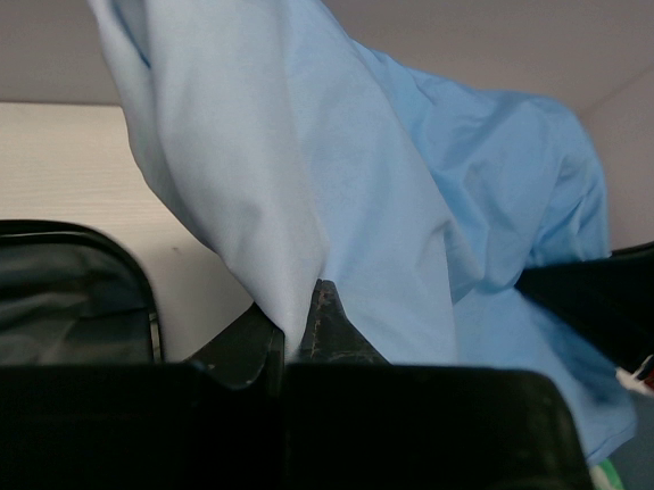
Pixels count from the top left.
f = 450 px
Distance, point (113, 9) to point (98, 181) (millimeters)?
360 mm.
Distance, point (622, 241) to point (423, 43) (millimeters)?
451 mm.
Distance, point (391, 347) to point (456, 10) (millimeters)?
429 mm.
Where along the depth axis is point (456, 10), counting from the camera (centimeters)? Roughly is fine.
45 cm.
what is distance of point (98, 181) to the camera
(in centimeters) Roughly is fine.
44 cm.
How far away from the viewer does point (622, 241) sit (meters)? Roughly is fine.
0.68 m.
